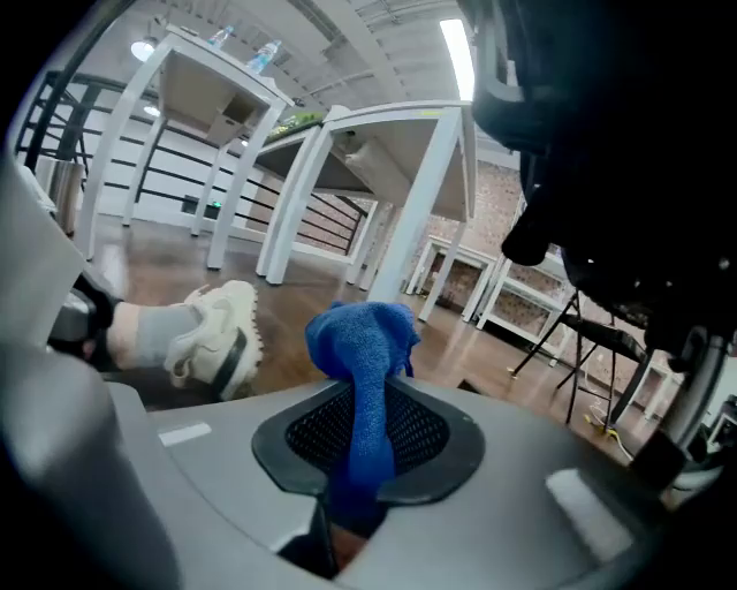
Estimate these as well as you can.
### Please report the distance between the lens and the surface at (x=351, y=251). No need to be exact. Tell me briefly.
Depth: 126in.

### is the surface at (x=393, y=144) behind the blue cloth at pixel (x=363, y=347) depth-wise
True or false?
True

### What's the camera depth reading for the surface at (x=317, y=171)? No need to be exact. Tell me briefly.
Roughly 24in from the viewpoint.

